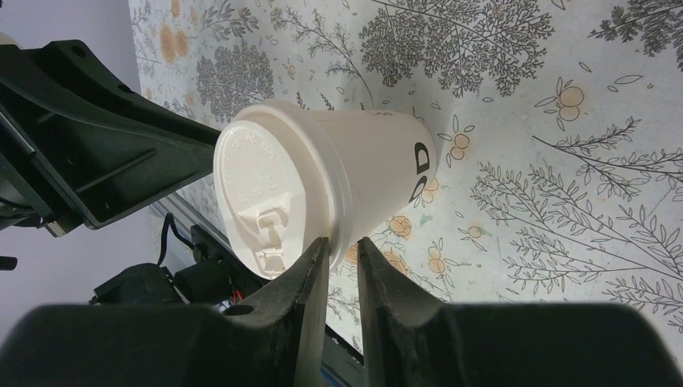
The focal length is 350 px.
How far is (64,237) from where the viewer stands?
0.596 m

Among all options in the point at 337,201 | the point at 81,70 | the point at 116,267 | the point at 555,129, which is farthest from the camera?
the point at 116,267

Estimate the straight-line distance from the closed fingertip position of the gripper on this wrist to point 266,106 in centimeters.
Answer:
6.6

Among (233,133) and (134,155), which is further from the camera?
(134,155)

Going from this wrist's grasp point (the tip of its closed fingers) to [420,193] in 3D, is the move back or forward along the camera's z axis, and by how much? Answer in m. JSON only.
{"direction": "forward", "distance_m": 0.095}

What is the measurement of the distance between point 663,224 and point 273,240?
0.180 m

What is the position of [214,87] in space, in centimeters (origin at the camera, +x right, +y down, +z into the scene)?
(-14.9, -12.6, 39.6)

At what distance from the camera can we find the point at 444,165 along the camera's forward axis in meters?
0.227

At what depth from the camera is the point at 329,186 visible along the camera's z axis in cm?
13.9

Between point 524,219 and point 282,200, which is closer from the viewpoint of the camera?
point 282,200

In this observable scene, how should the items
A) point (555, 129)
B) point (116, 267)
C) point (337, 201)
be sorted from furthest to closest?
point (116, 267) → point (555, 129) → point (337, 201)

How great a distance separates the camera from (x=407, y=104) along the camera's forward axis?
23.3cm

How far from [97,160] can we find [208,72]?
9.38 inches

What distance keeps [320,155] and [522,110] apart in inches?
4.68

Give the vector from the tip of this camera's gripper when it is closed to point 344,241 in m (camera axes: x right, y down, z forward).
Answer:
(0.001, 0.001, 0.001)

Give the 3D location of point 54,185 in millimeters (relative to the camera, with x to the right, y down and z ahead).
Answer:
(-159, -6, 189)

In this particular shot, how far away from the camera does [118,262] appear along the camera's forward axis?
2.251 ft

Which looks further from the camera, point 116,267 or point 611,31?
point 116,267

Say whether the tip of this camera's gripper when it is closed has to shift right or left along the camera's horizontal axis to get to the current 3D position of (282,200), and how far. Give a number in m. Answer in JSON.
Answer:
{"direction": "left", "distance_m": 0.026}

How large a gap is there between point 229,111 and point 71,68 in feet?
0.626

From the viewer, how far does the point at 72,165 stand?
18.9 centimetres

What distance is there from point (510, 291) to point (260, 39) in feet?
0.953

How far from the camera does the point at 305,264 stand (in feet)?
0.356

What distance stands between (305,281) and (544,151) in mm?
154

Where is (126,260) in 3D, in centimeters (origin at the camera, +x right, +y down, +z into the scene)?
(-44.1, 12.8, 69.8)

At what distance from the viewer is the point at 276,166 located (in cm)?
14.6

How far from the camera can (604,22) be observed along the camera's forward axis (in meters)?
0.154
